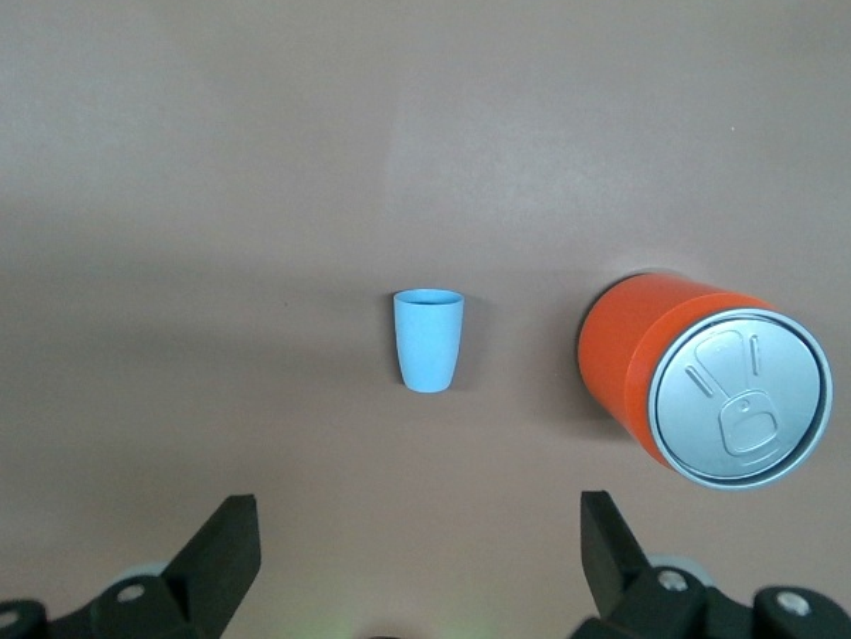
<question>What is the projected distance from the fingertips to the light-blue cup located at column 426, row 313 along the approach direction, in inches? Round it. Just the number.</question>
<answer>17</answer>
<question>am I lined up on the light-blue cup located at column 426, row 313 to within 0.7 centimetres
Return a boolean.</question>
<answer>False</answer>
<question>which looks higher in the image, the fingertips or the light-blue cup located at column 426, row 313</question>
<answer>The light-blue cup located at column 426, row 313</answer>
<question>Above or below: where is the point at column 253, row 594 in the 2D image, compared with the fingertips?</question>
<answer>Below</answer>
